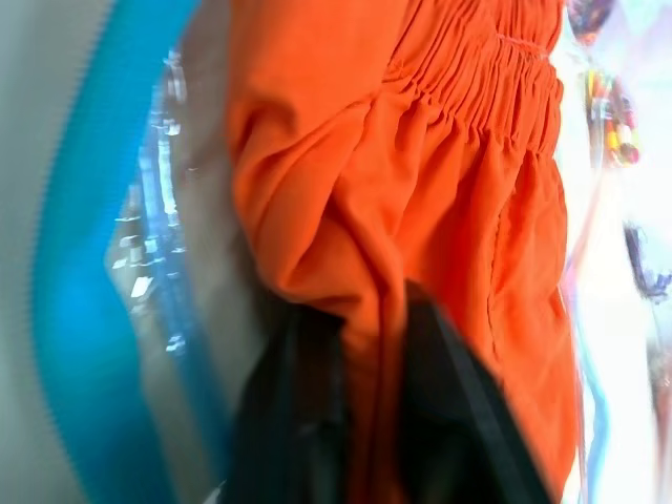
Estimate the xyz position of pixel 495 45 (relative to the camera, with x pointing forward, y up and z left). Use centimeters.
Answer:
(12.0, 6.1, -4.8)

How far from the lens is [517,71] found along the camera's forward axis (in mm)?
128

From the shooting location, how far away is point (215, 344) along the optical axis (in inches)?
3.10

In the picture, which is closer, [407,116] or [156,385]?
[156,385]

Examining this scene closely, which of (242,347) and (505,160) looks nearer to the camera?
(242,347)

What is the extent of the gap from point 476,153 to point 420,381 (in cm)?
7.8

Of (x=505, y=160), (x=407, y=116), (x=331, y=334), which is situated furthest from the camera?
(x=505, y=160)

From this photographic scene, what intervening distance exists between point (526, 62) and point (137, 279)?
0.435 ft

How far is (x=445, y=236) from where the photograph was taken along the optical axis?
108 mm

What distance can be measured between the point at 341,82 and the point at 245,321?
4.7 centimetres

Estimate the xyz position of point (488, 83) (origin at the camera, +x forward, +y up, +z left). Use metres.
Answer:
(0.118, 0.048, -0.045)

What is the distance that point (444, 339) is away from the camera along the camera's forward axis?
65mm

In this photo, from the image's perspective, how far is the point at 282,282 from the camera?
0.07 m

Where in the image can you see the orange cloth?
(421,156)

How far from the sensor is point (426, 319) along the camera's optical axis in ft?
0.23

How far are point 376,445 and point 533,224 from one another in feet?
0.31

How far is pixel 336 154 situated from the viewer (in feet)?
0.24

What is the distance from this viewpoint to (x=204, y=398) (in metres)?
0.08
